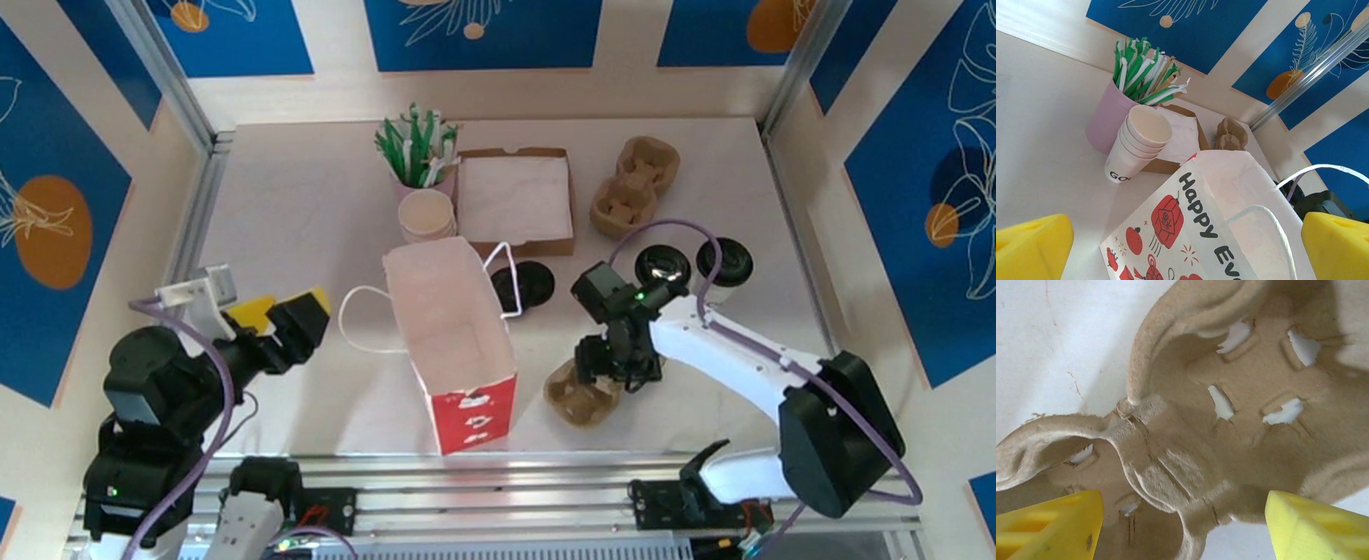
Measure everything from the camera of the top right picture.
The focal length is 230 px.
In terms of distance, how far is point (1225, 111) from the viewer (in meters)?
0.978

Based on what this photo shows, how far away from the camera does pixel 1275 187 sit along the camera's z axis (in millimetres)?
291

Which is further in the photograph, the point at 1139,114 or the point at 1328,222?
the point at 1139,114

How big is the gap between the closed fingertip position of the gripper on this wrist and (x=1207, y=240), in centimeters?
13.5

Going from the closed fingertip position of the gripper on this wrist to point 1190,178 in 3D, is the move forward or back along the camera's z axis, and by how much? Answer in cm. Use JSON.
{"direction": "forward", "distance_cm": 13.5}

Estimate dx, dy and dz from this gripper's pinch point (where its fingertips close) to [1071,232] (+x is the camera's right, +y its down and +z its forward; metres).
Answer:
(-0.049, 0.005, 0.003)

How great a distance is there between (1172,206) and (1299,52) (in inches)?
32.33

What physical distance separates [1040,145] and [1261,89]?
0.802 m

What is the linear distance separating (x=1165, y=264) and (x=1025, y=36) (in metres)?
0.633

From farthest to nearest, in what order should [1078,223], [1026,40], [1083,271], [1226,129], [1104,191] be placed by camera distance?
[1226,129] > [1026,40] > [1104,191] > [1078,223] > [1083,271]

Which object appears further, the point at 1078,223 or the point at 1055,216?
the point at 1078,223

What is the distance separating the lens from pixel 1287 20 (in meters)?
0.713

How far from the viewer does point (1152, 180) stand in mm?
532

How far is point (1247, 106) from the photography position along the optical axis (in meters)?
0.986

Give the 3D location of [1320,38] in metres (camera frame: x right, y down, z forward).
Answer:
(0.486, -0.355, 0.799)

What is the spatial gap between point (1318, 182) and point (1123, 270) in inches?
30.27

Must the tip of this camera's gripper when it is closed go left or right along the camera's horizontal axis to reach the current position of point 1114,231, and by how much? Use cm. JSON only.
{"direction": "left", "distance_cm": 10.2}

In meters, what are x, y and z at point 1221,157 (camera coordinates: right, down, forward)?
(0.046, 0.021, 0.272)

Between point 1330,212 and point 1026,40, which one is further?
point 1026,40

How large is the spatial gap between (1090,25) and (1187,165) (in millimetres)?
539

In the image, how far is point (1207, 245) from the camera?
21.4cm

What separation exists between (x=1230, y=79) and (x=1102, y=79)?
1.492 ft

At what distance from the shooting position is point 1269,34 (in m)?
0.737

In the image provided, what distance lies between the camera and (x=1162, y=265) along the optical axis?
0.262 m

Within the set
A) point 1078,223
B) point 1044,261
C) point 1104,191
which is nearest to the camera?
point 1044,261

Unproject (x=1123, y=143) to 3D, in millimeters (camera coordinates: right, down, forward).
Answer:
(-103, 7, 396)

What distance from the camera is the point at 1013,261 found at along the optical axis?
0.212ft
